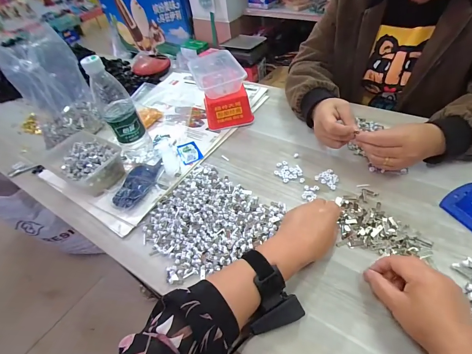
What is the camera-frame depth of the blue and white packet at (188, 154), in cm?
59.2
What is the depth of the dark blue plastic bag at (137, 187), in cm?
53.1
